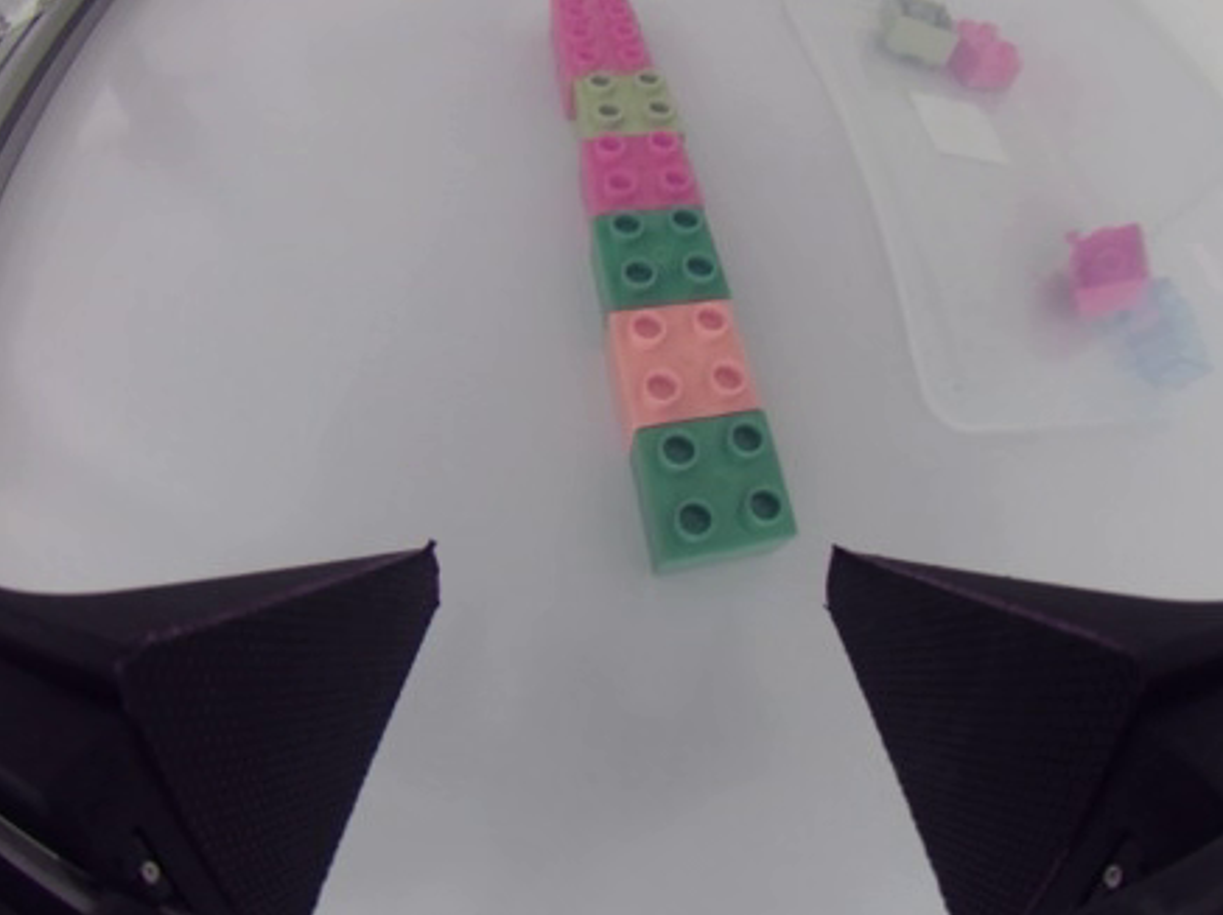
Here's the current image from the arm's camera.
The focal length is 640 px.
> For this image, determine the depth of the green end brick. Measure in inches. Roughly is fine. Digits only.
6
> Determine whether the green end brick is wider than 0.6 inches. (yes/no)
yes
